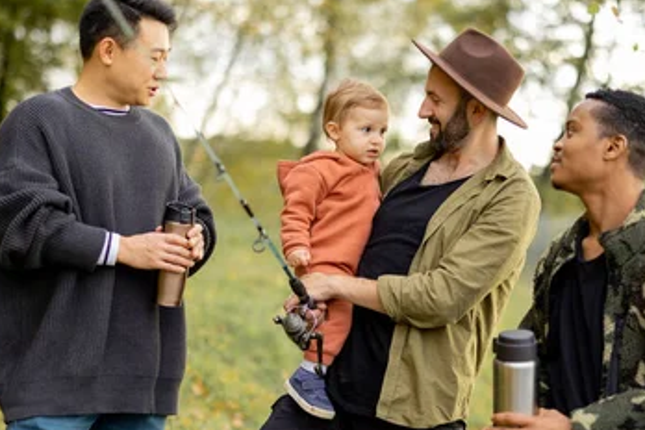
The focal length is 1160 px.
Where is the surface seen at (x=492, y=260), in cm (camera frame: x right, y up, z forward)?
(54, -15, 369)

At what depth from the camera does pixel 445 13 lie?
70.0 feet

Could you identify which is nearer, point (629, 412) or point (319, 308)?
point (629, 412)

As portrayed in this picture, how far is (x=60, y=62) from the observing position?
2168 cm

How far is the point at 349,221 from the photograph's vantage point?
397cm

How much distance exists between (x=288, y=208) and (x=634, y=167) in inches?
46.4

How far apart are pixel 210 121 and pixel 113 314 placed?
1917 cm

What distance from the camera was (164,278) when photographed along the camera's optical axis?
3817mm

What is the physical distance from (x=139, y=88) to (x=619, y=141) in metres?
1.55

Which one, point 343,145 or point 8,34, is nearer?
point 343,145

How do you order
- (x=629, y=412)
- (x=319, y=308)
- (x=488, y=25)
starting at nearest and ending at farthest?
(x=629, y=412) < (x=319, y=308) < (x=488, y=25)

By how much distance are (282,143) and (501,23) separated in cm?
807

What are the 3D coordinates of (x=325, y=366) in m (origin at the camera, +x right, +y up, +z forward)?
(0.01, -0.51, 3.92)

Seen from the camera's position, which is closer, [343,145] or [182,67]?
[343,145]

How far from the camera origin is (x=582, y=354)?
11.5 ft

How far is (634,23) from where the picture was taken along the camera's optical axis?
13525 millimetres

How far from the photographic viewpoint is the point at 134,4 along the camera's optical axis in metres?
3.86

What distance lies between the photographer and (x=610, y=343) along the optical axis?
337cm

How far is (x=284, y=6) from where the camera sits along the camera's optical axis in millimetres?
20728

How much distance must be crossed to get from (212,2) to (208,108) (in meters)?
2.50

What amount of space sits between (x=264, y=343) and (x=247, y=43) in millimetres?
11878

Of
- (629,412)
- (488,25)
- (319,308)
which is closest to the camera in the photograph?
(629,412)

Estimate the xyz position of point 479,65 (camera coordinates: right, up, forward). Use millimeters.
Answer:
(532, 506, 3932)
